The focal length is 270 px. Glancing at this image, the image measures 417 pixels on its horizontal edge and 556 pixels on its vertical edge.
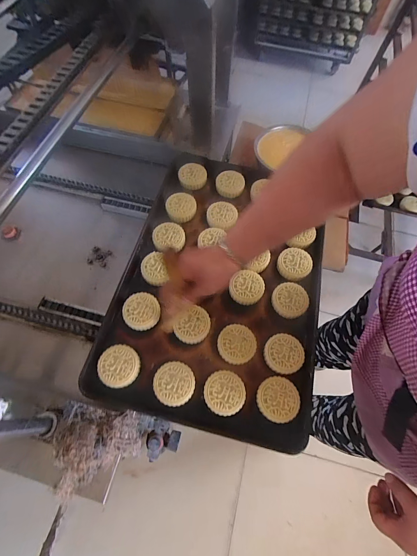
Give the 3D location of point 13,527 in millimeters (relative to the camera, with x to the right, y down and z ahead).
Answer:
(-639, 816, 880)

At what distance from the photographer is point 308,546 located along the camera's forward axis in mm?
911

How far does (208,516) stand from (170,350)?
82.8 cm

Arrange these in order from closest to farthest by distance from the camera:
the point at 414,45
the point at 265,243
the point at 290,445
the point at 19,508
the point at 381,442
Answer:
the point at 414,45
the point at 265,243
the point at 290,445
the point at 381,442
the point at 19,508

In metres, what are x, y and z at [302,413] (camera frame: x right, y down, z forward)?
(0.159, 0.231, 0.457)

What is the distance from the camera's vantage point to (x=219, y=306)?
560mm

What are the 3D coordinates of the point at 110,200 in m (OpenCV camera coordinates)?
(-0.248, -0.195, 0.679)

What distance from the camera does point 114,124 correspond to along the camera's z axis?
70.4 cm

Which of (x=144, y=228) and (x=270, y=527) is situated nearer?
(x=144, y=228)

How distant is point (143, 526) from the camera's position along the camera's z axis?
935 mm

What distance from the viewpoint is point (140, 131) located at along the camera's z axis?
715 millimetres

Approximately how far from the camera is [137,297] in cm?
53.8

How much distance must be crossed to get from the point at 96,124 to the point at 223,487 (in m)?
1.26

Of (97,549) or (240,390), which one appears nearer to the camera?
(240,390)

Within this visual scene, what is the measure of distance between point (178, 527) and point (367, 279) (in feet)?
4.27

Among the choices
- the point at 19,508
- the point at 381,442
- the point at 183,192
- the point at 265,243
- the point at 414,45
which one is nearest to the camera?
the point at 414,45

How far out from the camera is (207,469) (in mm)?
1011

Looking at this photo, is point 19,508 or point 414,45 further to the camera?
point 19,508

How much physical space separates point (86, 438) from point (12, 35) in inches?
38.13

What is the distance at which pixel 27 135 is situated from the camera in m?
0.47

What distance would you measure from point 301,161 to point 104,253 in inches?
18.81

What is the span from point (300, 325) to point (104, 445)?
41.1cm

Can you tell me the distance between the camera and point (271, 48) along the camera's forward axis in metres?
2.21
